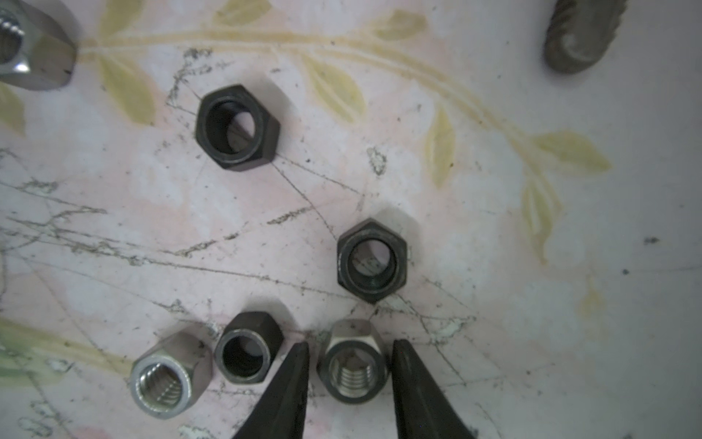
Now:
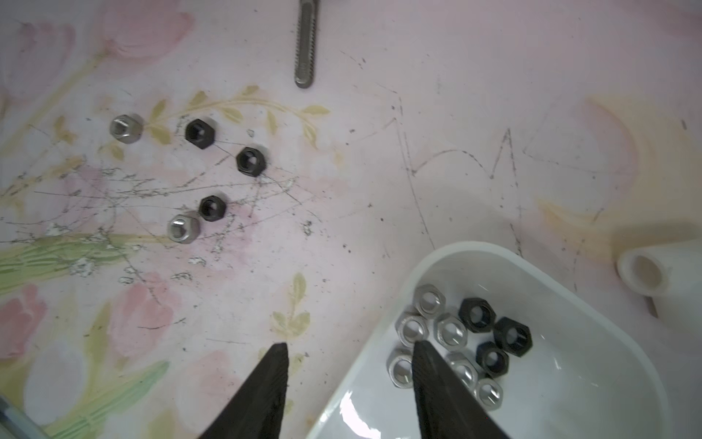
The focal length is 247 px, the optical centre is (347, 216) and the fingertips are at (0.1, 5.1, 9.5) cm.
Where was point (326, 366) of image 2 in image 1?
out of view
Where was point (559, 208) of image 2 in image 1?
out of view
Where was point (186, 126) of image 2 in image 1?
[201, 87]
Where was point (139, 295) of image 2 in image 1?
out of view
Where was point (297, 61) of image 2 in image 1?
out of view
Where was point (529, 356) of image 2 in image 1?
out of view
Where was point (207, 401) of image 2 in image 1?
out of view
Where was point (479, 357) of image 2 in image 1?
out of view
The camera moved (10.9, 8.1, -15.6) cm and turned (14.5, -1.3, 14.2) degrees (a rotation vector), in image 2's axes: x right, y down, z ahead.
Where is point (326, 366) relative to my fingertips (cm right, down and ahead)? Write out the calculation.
Same point in image 1: out of view, so can't triangulate
Depth by eye: about 21.2 cm
Right of the camera: about -1.8 cm
Down from the camera: about 12.0 cm
From the fingertips = (right, down, depth) - fingertips = (-1.8, 12.0, 21.2) - (0.1, 5.1, 9.5) = (-1.9, 6.9, 11.7) cm
If I closed now, would that point be between the fingertips? no
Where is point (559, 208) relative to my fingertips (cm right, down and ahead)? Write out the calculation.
Same point in image 1: out of view, so can't triangulate
Depth by eye: about 21.8 cm
Right of the camera = (x - centre x) * depth / focal length = (559 - 347) * 21.8 / 247 = 18.7 cm
Down from the camera = (y - centre y) * depth / focal length = (208 - 216) * 21.8 / 247 = -0.7 cm
From the fingertips = (right, down, depth) - fingertips = (18.7, -0.7, 21.8) - (0.1, 5.1, 9.5) = (18.6, -5.8, 12.3) cm
If I closed now, would that point be between the fingertips? no
